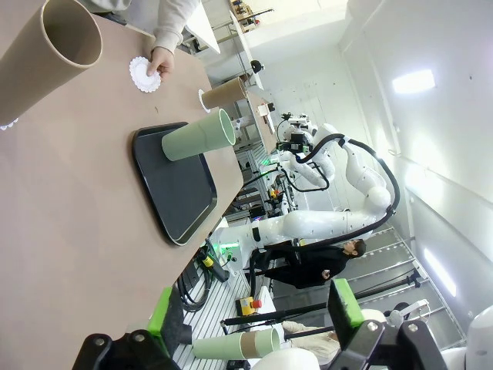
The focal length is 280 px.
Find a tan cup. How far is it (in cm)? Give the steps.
Location: (232, 92)
Edges: (202, 102), (244, 86)
Apparent span = √((244 − 202)² + (102 − 86)²) = 45 px
Physical span ≈ 16.6 cm
Distance = focal length × physical span / apparent span = 280 × 16.6 / 45 = 103.3 cm
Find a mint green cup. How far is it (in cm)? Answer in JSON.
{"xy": [209, 134], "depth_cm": 58.7}
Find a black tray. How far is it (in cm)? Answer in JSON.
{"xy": [180, 188], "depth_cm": 66.7}
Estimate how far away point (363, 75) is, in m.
4.030
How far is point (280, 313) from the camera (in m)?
0.770
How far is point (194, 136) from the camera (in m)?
0.598
